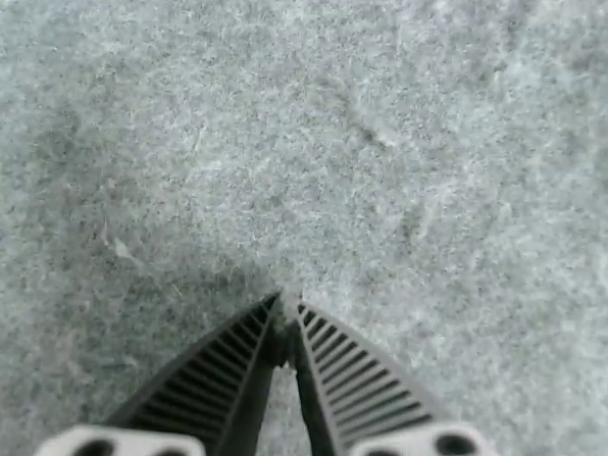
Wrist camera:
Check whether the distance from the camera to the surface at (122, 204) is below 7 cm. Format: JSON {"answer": false}
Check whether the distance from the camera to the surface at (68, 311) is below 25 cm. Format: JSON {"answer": true}
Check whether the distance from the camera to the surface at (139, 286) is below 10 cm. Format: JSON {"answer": false}
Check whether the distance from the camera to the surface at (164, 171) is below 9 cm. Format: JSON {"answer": false}
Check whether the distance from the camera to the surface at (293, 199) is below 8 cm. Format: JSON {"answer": false}
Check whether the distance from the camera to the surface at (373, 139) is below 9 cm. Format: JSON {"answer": false}
